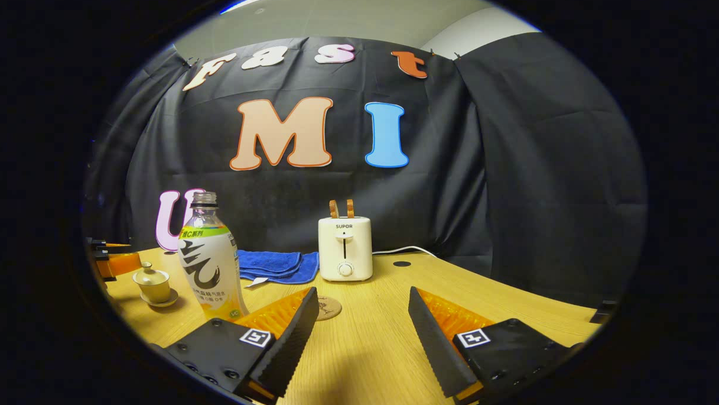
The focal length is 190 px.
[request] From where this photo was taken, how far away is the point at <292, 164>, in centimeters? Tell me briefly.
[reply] About 62.0 centimeters from the camera.
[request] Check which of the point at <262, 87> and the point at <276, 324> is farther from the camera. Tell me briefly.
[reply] The point at <262, 87>.
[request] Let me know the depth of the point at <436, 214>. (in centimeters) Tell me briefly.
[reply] Estimated at 70.2 centimeters.
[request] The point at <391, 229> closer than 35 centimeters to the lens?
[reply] No.
